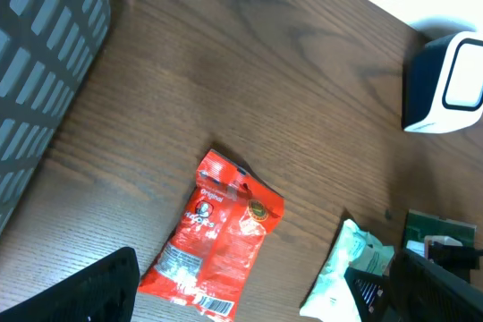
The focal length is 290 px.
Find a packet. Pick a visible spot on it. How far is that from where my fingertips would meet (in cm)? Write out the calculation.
Where the fingertips would meet: at (259, 264), depth ≈ 9.5 cm
Packet: at (198, 274), depth ≈ 29.7 cm
Forward = object depth - fingertip depth = 29.7 - 9.5 = 20.2 cm
Right of the fingertips ≈ -6.5 cm
Down from the fingertips ≈ 8.1 cm
Total distance = sqrt(forward^2 + right^2 + down^2) = sqrt(20.2^2 + (-6.5)^2 + 8.1^2) = 22.7 cm
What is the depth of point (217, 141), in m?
0.339
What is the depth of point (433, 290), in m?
0.073
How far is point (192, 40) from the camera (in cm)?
33.1
